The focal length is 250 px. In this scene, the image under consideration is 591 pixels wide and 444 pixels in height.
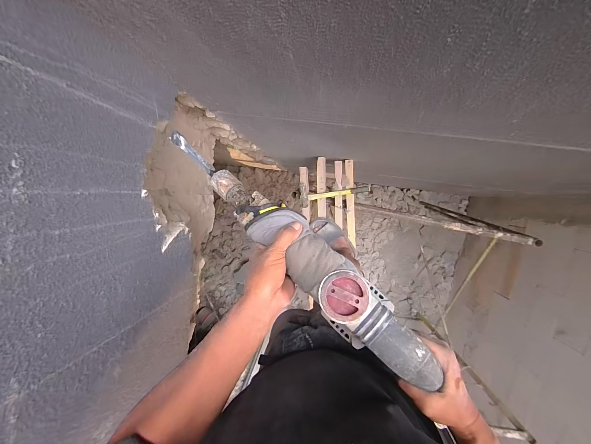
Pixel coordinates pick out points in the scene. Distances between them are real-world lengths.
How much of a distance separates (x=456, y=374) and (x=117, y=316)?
545 millimetres

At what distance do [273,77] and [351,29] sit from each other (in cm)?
18.2

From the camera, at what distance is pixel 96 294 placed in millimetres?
398

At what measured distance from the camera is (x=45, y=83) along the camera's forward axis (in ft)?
0.937

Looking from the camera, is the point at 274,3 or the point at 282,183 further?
the point at 282,183

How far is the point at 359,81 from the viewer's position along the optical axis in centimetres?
41.1

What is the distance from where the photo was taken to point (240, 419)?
0.965 feet

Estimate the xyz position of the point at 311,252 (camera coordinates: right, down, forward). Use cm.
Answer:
(2.3, 4.4, 36.3)

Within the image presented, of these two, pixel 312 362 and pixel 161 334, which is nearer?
pixel 312 362

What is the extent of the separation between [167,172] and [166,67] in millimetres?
379

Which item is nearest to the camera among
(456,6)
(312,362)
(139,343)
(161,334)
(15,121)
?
(456,6)

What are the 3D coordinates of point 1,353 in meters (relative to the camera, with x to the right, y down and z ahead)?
(-0.330, 0.148, 0.282)

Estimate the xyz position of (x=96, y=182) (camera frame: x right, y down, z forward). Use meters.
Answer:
(-0.294, -0.058, 0.369)

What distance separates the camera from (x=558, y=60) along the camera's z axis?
29.9cm

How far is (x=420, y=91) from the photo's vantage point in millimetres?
422

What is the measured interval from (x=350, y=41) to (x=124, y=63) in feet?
1.128

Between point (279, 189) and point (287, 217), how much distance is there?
8.568ft

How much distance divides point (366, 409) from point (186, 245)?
21.42 inches

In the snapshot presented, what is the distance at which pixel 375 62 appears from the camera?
352mm

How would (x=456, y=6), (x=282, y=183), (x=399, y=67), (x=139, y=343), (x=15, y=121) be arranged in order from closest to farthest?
(x=456, y=6) → (x=15, y=121) → (x=399, y=67) → (x=139, y=343) → (x=282, y=183)

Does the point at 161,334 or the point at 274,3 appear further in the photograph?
the point at 161,334

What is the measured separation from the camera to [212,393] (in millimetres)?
305

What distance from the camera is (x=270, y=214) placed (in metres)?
0.383
